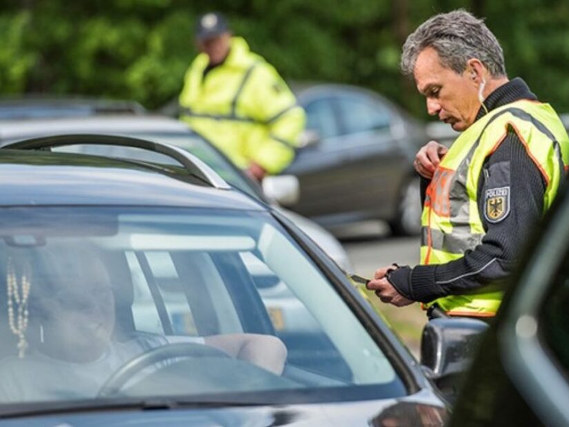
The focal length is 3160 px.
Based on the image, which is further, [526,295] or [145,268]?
[145,268]

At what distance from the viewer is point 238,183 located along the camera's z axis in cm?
1516

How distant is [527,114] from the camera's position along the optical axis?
28.6ft

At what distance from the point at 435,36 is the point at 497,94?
244mm

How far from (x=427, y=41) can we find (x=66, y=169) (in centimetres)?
123

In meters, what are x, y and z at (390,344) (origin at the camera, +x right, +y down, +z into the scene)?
(0.25, 0.31, 7.58)

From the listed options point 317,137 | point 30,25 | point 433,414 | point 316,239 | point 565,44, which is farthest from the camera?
point 565,44

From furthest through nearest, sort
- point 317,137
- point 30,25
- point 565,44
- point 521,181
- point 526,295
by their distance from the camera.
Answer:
point 565,44 → point 30,25 → point 317,137 → point 521,181 → point 526,295

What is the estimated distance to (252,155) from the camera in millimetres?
19107

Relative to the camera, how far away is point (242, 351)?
25.1 feet

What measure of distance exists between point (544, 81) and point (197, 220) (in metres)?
35.4

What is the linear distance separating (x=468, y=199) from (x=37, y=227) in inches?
59.8

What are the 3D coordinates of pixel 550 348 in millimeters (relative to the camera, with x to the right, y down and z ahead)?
(392, 198, 4649)

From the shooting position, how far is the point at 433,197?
29.1ft

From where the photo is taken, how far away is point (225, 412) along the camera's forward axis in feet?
22.7

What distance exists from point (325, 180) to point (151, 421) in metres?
21.8

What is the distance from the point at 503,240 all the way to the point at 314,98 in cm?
2037

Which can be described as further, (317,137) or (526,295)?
(317,137)

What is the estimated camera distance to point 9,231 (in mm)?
7652

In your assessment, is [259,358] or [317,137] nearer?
[259,358]

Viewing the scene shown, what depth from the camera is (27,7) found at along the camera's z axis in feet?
117

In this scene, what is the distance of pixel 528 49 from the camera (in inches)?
1641

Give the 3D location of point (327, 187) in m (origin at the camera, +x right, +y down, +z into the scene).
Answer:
(0.39, -0.23, 28.62)
